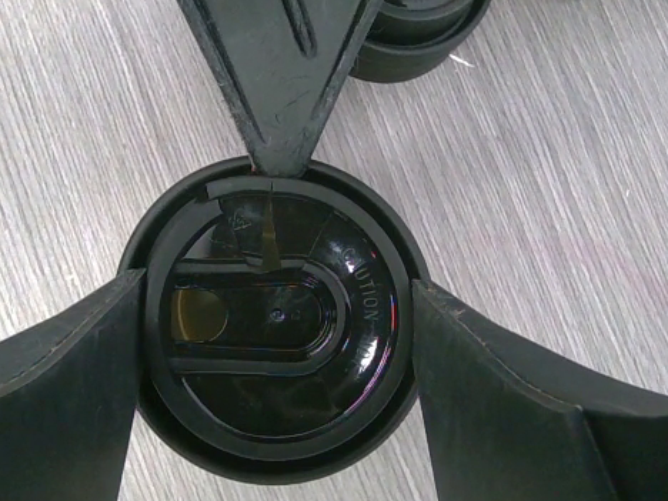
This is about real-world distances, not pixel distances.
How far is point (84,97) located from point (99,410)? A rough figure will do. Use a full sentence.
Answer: The vector from point (84,97) to point (99,410) has a length of 17 cm.
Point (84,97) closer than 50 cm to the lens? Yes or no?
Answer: yes
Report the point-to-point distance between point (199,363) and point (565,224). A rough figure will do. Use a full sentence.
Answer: The 3D distance between point (199,363) and point (565,224) comes to 21 cm.
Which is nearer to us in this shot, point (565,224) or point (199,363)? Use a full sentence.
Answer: Of point (565,224) and point (199,363), the lower depth value goes to point (199,363).
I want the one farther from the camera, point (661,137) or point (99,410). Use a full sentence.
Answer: For point (661,137) versus point (99,410), the deeper object is point (661,137).
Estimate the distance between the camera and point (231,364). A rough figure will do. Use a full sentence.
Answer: The distance from the camera to point (231,364) comes out to 14 cm.
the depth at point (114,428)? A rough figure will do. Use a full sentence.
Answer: Seen from the camera, point (114,428) lies at a depth of 12 cm.
